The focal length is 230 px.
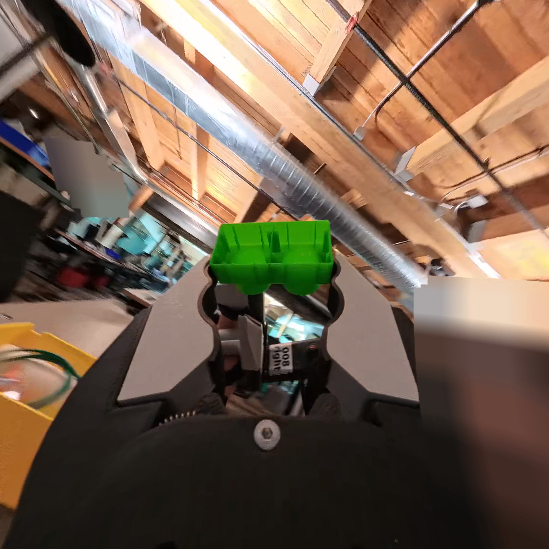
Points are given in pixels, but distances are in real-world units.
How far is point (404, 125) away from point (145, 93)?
4.240 meters

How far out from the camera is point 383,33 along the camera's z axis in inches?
70.76

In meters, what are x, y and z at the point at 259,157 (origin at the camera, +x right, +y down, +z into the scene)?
(-0.160, -1.274, 2.500)

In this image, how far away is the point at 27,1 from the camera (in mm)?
1270

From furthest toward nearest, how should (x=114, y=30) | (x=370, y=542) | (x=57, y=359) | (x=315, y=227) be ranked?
(x=114, y=30) → (x=57, y=359) → (x=315, y=227) → (x=370, y=542)

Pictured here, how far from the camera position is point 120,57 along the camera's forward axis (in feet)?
7.706

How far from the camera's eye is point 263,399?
4230 millimetres

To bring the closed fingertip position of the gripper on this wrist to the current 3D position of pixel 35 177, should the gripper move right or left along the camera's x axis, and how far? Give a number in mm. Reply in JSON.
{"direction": "left", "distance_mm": 1937}

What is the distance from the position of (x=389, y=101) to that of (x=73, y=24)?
2.386m

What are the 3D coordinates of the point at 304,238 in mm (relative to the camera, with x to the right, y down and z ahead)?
(18, -21, 135)

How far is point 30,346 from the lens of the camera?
1.442 ft

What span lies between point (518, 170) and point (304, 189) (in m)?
1.958

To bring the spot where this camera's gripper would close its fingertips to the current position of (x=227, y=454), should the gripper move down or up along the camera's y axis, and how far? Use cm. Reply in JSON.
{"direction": "down", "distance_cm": 5.1}

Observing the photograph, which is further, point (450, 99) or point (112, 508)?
point (450, 99)

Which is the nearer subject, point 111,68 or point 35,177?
point 35,177

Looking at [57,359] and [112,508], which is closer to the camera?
[112,508]

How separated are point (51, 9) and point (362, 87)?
227.8cm

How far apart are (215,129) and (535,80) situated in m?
2.544

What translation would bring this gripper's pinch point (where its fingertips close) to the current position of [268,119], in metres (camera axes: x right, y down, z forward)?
(-0.083, -2.087, 2.967)

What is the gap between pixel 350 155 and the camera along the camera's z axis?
2.322 m

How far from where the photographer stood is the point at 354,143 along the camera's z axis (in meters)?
2.324

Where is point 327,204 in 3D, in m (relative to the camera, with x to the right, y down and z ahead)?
(0.612, -0.809, 2.644)

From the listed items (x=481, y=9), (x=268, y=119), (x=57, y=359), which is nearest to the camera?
(x=57, y=359)

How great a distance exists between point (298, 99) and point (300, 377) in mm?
2612

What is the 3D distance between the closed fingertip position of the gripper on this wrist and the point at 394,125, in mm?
2902

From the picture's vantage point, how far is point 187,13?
1912 millimetres

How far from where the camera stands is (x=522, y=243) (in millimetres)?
2642
